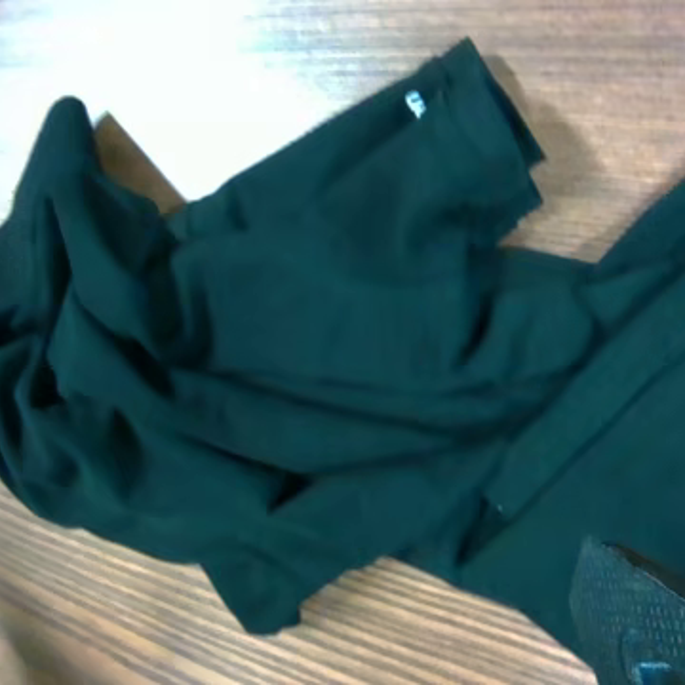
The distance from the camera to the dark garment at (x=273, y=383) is 29.5 cm.
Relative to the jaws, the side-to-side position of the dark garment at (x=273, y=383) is 1.0 cm left.
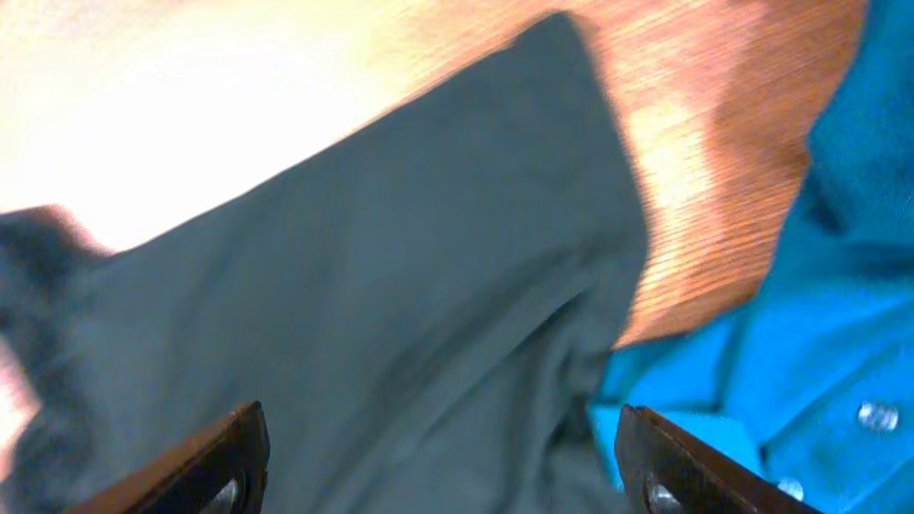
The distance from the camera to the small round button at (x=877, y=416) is 18.3 cm.
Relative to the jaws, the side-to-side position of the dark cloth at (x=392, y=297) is 3.8 cm left.
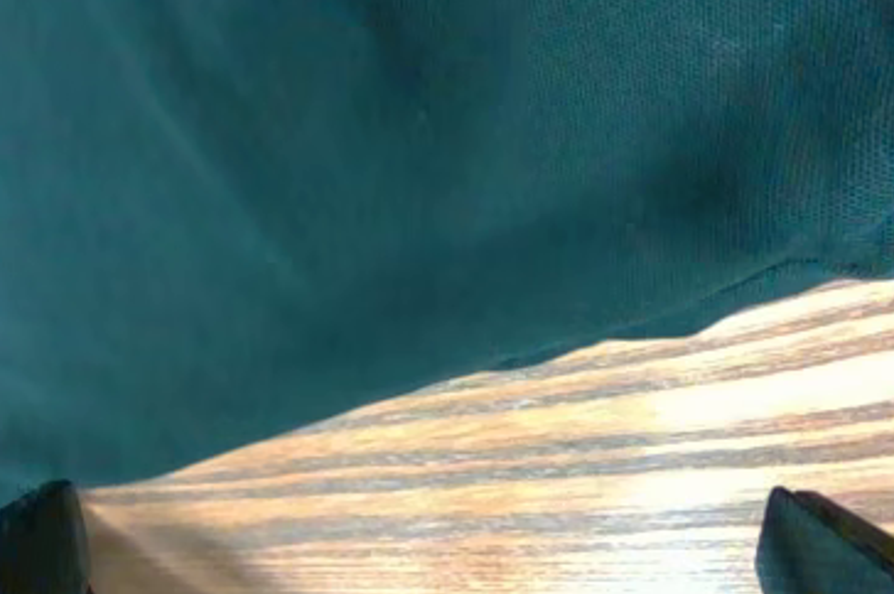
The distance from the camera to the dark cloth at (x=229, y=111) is 17.8 cm.
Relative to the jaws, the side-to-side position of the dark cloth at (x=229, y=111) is 4.8 cm left.
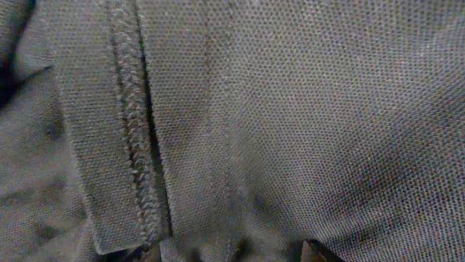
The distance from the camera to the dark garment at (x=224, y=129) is 7.0 cm.
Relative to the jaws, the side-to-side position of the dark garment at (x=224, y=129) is 0.3 cm left.
